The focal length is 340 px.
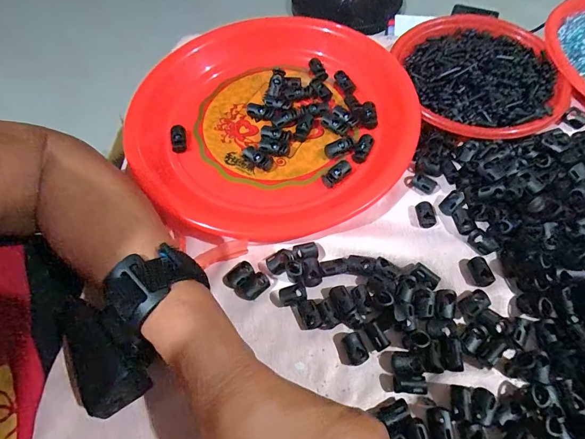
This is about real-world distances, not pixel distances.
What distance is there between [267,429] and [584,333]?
0.698 feet

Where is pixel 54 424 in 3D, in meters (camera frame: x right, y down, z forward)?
(-0.150, 0.129, 0.220)

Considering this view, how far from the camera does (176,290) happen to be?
0.20m

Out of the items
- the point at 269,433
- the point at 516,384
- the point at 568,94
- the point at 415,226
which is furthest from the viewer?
the point at 568,94

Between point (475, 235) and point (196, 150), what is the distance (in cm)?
25.1

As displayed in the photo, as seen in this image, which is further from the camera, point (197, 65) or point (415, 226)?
point (197, 65)

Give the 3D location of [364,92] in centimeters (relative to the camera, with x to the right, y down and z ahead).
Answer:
(7.1, -12.6, 33.3)

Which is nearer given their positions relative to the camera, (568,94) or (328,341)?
(328,341)

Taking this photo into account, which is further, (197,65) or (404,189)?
(197,65)

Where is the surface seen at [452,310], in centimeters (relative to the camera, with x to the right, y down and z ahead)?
(11.1, 6.3, 23.5)

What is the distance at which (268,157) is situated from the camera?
0.994 feet

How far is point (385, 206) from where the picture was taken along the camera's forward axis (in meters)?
0.29

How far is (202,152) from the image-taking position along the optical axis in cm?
31.7

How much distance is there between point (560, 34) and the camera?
0.33 m

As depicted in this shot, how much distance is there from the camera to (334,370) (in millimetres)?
230

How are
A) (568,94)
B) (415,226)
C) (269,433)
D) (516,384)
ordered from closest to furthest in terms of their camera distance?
(269,433), (516,384), (415,226), (568,94)

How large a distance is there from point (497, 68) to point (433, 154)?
107 mm

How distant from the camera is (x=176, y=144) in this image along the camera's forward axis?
32.1 centimetres

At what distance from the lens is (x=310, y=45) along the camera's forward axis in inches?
14.29

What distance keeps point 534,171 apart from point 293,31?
270 mm

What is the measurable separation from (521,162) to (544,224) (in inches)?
2.28

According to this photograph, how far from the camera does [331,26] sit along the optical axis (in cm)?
35.5
